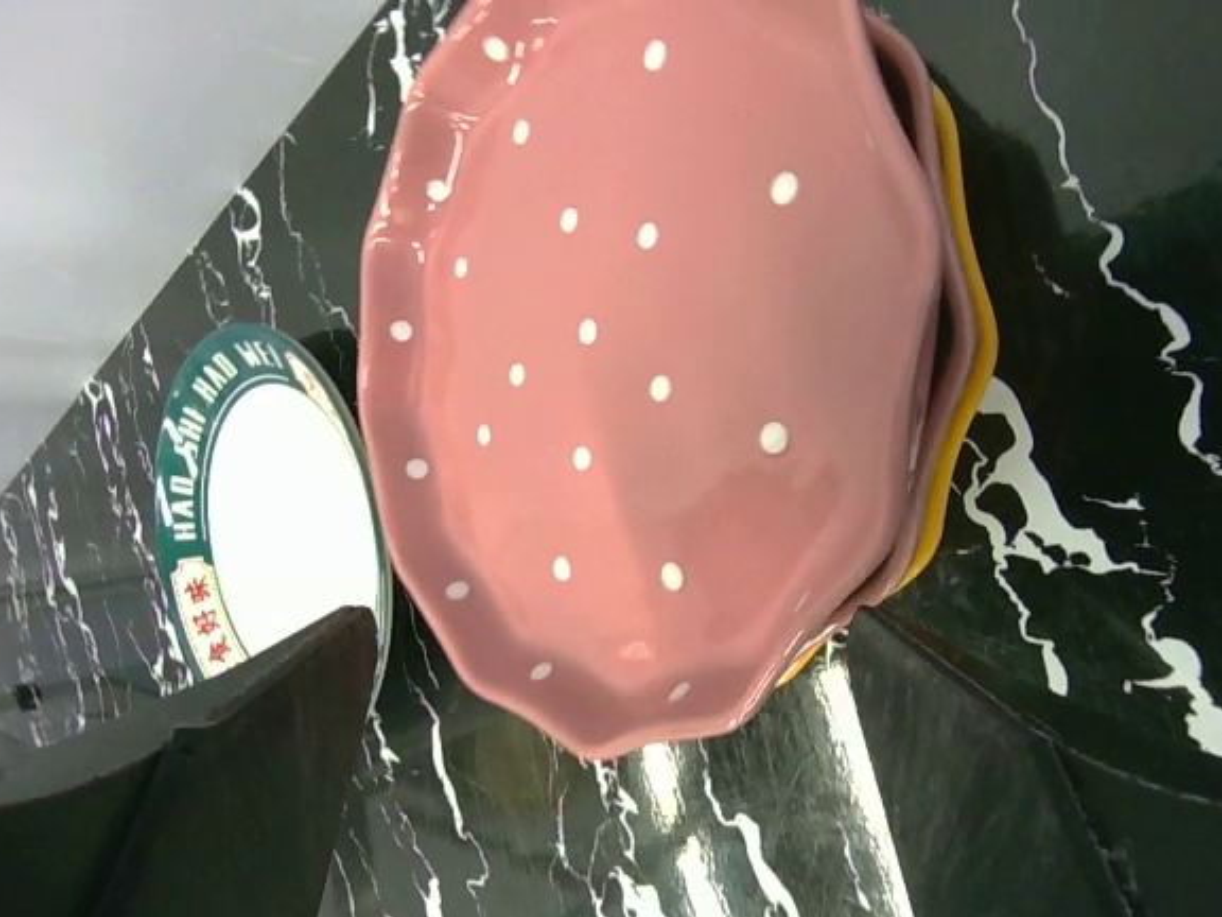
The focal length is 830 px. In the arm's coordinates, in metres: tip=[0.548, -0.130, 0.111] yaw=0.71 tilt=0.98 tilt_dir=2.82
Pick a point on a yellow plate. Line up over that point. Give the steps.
Yellow plate: at (957, 170)
Spot straight below the gripper: (737, 591)
Offset right in the picture ≈ 0.039 m
Offset up in the picture ≈ 0.089 m
Picture right, in the arm's axes = (cos(yaw), sin(yaw)) = (cos(0.71), sin(0.71)) = (0.758, 0.652)
Picture up, in the arm's axes = (-sin(yaw), cos(yaw)) = (-0.652, 0.758)
Move = offset right · picture right + offset up · picture up = 0.039 · (0.758, 0.652) + 0.089 · (-0.652, 0.758) = (-0.028, 0.093) m
Goal = tip + move = (0.548, -0.130) + (-0.028, 0.093) = (0.520, -0.037) m
Length of the move = √((-0.028)² + 0.093²) = 0.097 m
Lined up already (within 0.02 m)? 0.097 ≥ 0.02, so no
